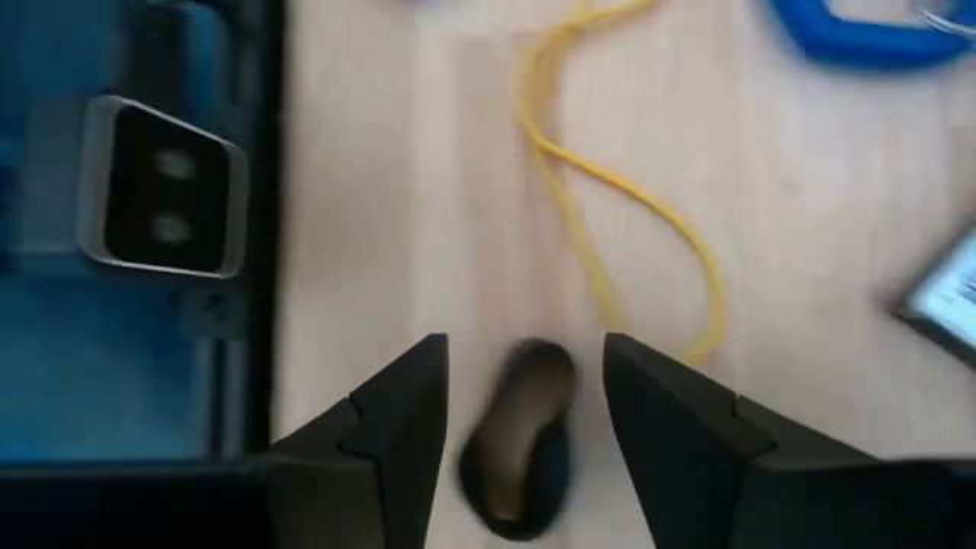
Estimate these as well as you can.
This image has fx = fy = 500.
To point straight at the black binder clip, the robot's hand shifts in its camera picture down.
The forward distance from the fingertips along the tool axis to the black binder clip is 0.009m.
